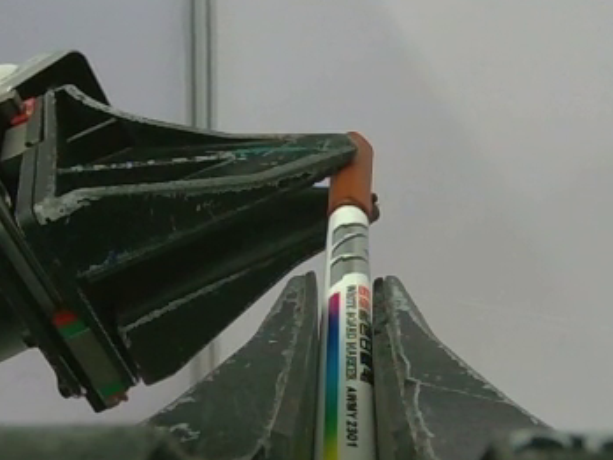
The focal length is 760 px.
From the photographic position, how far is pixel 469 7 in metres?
0.803

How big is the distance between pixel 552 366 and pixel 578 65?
0.317 m

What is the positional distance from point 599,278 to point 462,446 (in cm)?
78.4

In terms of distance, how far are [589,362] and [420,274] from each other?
21.0 cm

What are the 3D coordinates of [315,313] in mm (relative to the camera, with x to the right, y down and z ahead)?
(2, 13, 121)

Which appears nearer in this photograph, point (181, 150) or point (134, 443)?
point (134, 443)

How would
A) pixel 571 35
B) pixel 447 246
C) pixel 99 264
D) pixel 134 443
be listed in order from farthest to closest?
pixel 447 246 > pixel 571 35 > pixel 99 264 > pixel 134 443

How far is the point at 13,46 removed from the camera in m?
0.801

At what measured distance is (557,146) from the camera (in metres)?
0.767

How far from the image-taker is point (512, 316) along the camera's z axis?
0.821 meters

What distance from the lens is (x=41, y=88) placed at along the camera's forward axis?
11.83 inches

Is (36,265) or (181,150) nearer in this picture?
(36,265)

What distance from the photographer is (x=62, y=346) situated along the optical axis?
210mm

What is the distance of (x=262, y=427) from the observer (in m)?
0.076

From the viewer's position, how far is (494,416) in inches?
3.12

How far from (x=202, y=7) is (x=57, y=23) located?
8.70 inches

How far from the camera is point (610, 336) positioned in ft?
2.496

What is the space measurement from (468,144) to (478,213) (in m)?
0.076

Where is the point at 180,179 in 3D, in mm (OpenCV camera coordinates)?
(-35, -14, 215)

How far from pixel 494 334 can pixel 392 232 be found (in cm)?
16.6

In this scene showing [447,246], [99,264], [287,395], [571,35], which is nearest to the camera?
[287,395]

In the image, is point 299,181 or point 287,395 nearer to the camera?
point 287,395

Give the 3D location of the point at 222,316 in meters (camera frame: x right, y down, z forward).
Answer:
(-0.023, 0.024, 0.214)
